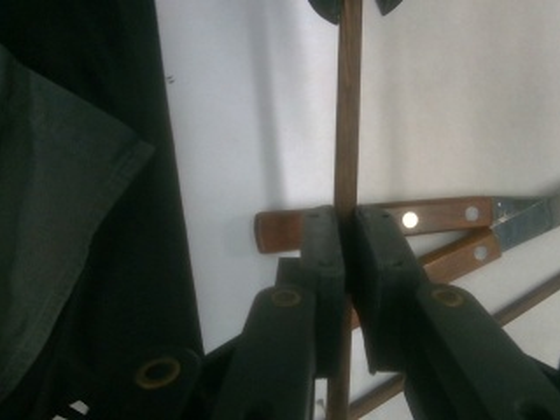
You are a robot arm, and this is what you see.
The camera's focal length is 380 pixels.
- pixel of the thin brown stick: (347, 105)
- the surface at (221, 132) camera distance: 15.4 cm.
